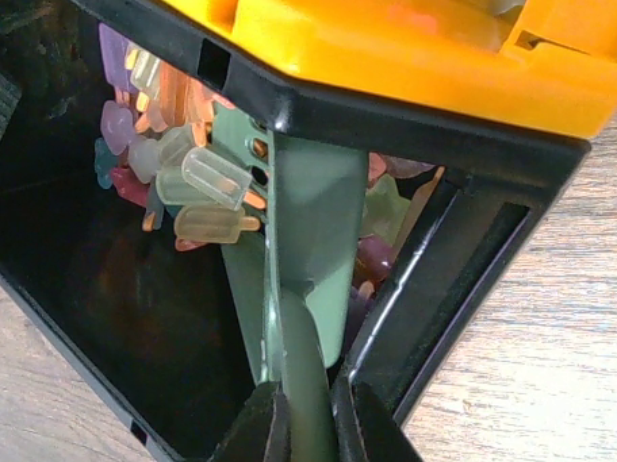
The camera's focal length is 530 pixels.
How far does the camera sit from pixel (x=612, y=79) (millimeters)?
75 millimeters
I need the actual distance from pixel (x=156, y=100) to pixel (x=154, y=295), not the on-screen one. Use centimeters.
6.7 centimeters
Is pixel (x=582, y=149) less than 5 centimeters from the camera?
no
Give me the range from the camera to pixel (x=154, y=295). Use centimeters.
18.1 centimeters
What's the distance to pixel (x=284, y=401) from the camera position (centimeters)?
8.4 centimeters
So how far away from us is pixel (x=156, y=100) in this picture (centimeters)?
17.8 centimeters
